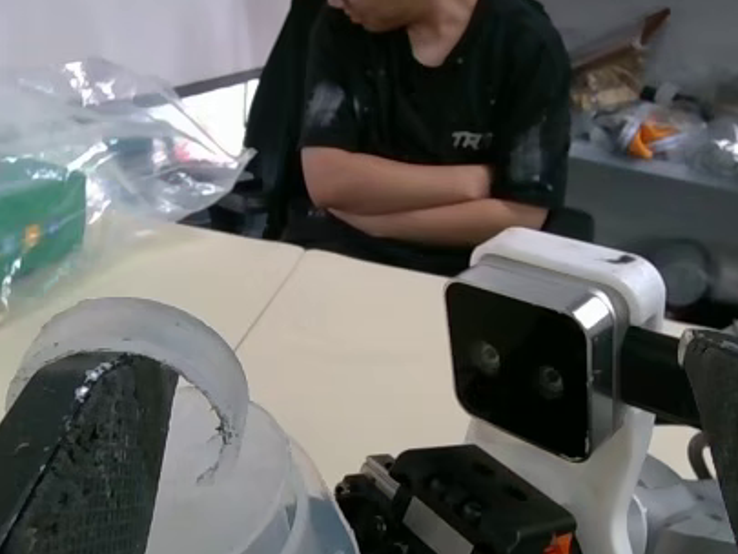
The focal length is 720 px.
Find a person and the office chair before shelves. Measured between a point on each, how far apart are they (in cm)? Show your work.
Person: pixel (409, 77), depth ≈ 99.9 cm
Office chair before shelves: pixel (279, 106), depth ≈ 109.2 cm
Gap in the image plane ≈ 19.2 cm
Depth gap = 109.2 - 99.9 = 9.3 cm
Straight-line distance = sqrt(gap in the image plane^2 + depth gap^2) = sqrt(19.2^2 + 9.3^2) = 21.3 cm
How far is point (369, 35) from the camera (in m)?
1.00
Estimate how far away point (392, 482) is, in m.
0.17
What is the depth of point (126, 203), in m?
0.63
